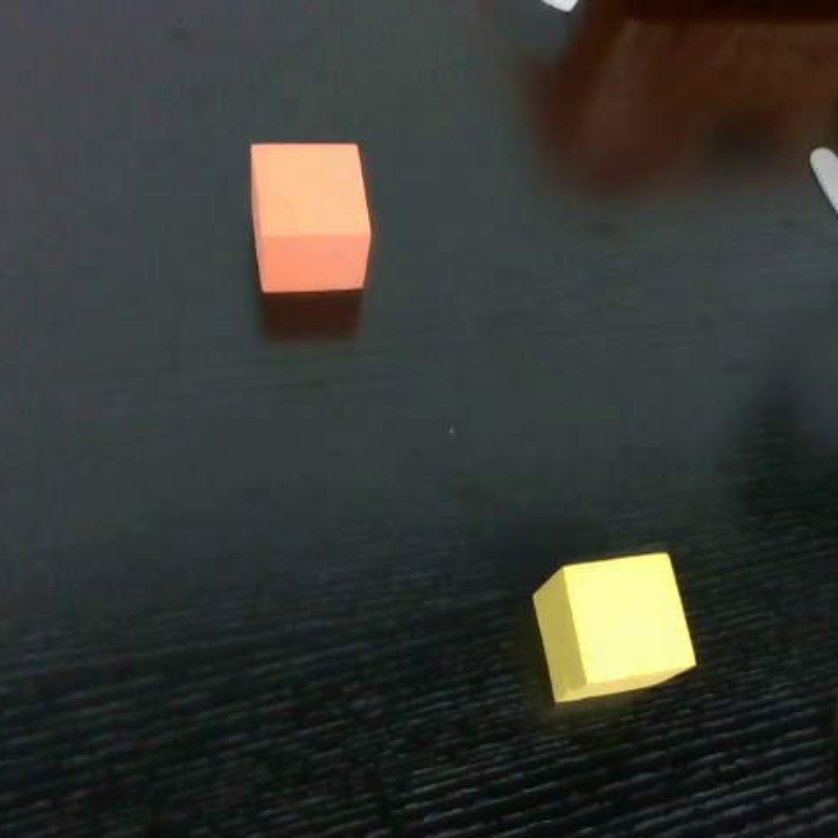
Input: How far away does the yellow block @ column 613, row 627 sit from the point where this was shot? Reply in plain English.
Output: The camera is separated from the yellow block @ column 613, row 627 by 0.315 metres.
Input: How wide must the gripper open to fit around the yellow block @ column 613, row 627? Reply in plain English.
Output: The span of the yellow block @ column 613, row 627 from edge to edge is 0.046 metres.
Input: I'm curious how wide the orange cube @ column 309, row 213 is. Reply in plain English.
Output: For the orange cube @ column 309, row 213, the width is 0.038 metres.
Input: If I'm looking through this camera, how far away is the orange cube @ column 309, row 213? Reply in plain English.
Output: The orange cube @ column 309, row 213 sits 0.354 metres from the camera.
